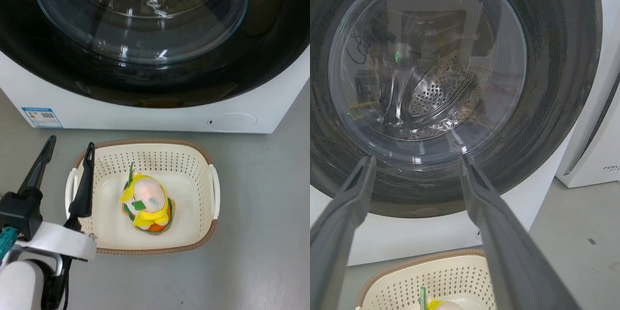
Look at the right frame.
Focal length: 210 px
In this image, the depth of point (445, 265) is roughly 45.5 centimeters.
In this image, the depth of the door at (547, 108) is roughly 36.5 centimeters.
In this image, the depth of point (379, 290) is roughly 39.1 centimeters.
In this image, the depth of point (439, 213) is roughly 41.2 centimeters.
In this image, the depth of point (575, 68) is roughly 33.1 centimeters.
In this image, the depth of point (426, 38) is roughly 30.9 centimeters.
